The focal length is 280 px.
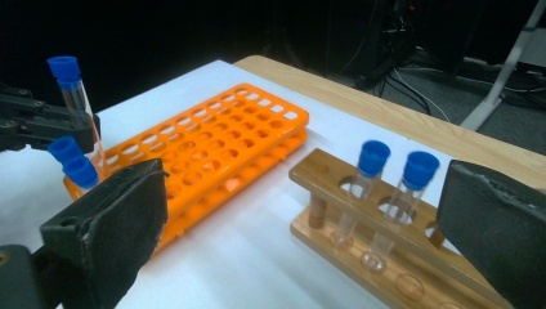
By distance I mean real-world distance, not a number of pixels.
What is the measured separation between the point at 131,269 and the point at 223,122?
0.263 m

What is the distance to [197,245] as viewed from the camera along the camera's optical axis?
26.2cm

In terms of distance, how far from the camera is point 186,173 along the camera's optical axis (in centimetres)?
26.6

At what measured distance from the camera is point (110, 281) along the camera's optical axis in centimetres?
6.2

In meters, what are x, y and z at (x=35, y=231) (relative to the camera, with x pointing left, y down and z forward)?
(0.244, 0.080, 0.286)

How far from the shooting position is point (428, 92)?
162.3cm

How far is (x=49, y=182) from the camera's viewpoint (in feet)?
1.110

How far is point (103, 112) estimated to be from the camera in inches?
17.74

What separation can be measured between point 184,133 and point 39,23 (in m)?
0.853

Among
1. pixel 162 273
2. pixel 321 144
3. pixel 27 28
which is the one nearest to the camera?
pixel 162 273

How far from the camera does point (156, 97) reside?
477 mm

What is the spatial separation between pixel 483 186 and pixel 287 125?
247mm

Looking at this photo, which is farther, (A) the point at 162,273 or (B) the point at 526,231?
(A) the point at 162,273

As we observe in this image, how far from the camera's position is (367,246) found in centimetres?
23.3

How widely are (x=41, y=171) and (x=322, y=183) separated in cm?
36.4

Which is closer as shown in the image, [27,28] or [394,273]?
[394,273]

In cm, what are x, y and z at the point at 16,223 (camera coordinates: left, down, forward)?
(27.2, 7.4, 29.5)

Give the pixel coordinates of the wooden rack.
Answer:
(388, 237)
